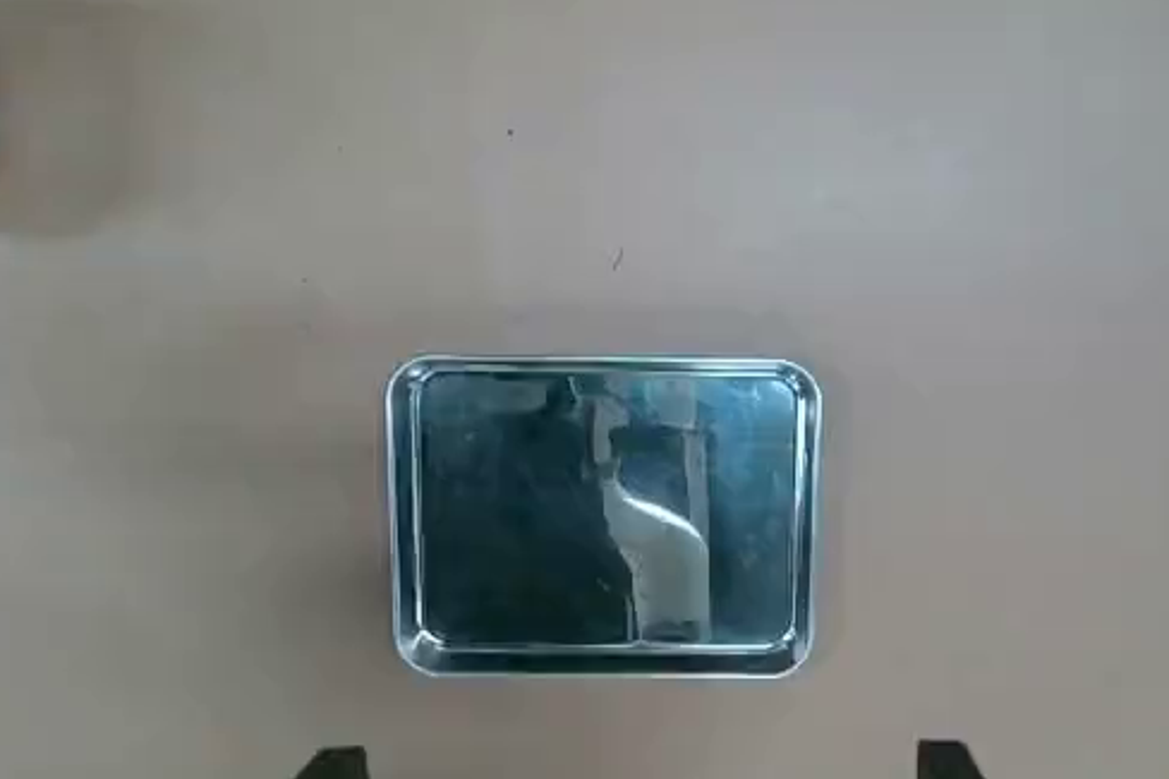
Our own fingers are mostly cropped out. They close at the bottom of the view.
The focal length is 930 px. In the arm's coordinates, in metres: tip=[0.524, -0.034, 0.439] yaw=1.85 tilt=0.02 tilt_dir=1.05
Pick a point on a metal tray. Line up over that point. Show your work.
Metal tray: pixel (607, 516)
Where the gripper would land: (684, 424)
Offset right in the picture: about -0.050 m
Offset up in the picture: about -0.058 m
Picture right, in the arm's axes = (cos(yaw), sin(yaw)) = (cos(1.85), sin(1.85)) = (-0.276, 0.961)
Picture up, in the arm's axes = (-sin(yaw), cos(yaw)) = (-0.961, -0.276)
Move = offset right * picture right + offset up * picture up = -0.050 * (-0.276, 0.961) + (-0.058) * (-0.961, -0.276) = (0.070, -0.032) m
New position = tip + move = (0.524, -0.034) + (0.070, -0.032) = (0.594, -0.066) m
Distance to move = sqrt(0.070^2 + (-0.032)^2) = 0.077 m
Lined up before moving (within 0.02 m)? 0.077 >= 0.02, so no
